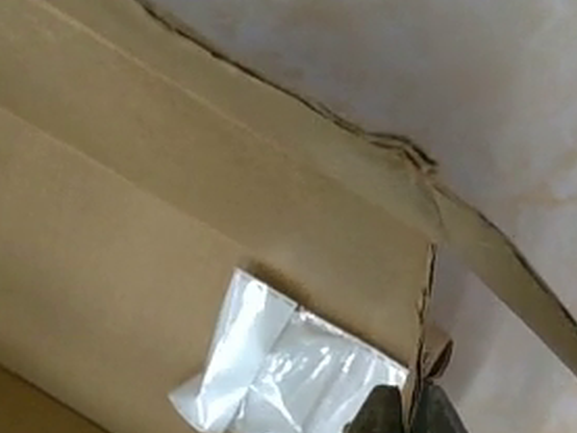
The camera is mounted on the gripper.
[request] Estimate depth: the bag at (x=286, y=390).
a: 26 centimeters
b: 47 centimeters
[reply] a: 26 centimeters
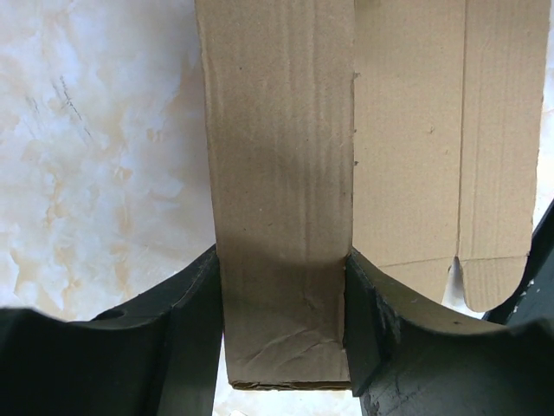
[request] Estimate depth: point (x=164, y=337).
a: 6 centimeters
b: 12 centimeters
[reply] a: 6 centimeters
